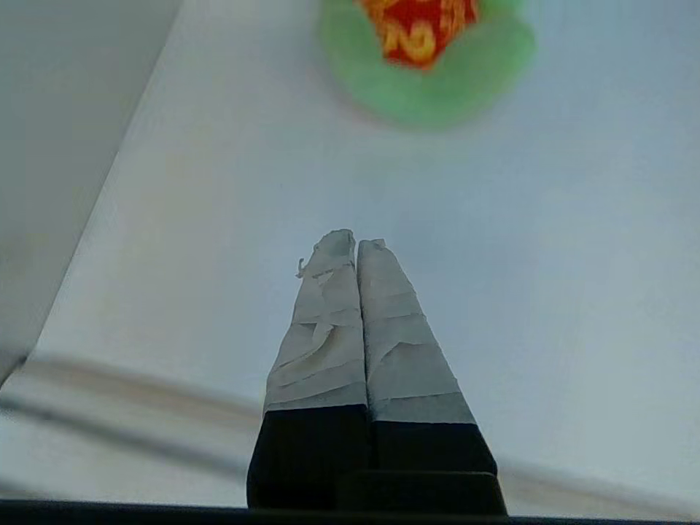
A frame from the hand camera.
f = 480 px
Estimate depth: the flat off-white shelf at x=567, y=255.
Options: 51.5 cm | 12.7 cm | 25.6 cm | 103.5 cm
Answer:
25.6 cm
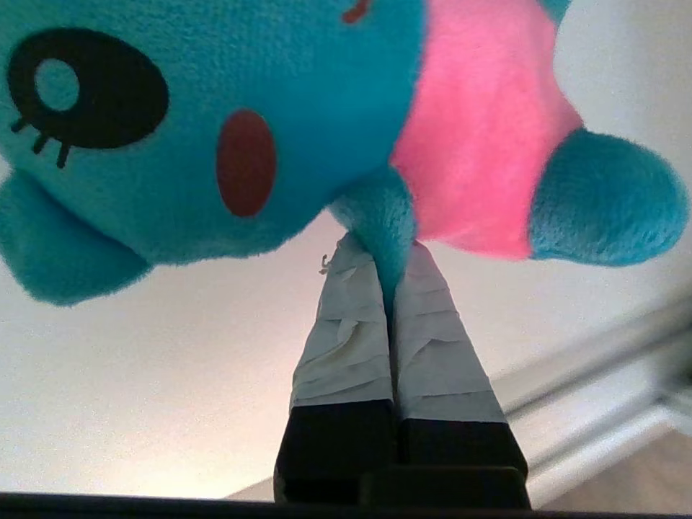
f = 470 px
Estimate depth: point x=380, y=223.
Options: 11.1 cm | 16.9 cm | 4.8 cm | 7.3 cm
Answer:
11.1 cm
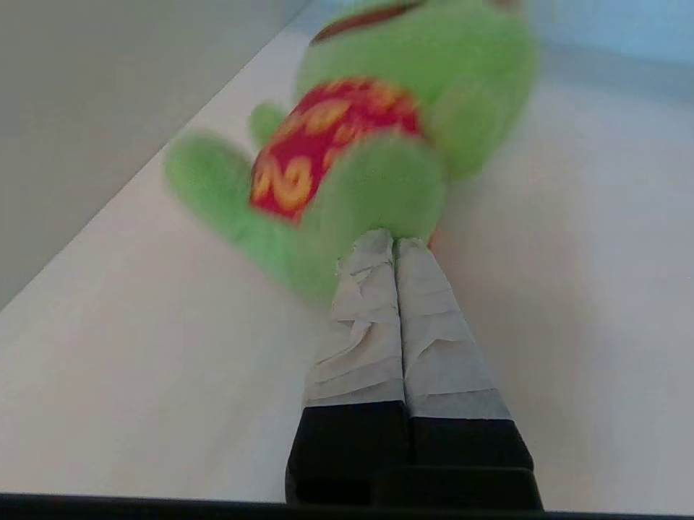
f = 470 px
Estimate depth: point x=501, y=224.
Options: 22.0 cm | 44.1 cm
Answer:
22.0 cm
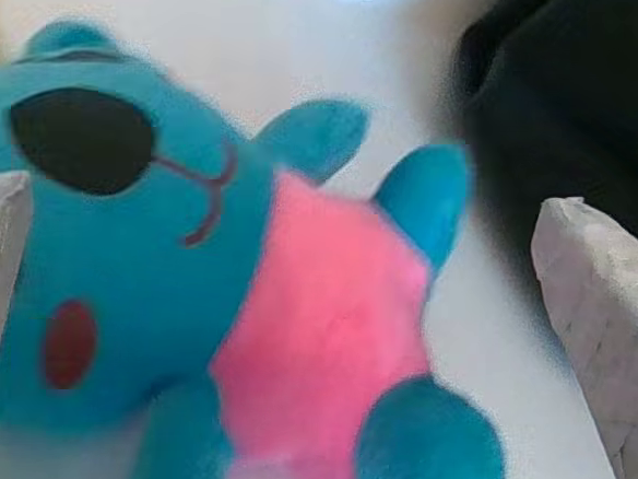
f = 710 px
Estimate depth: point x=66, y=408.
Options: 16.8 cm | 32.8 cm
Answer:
16.8 cm
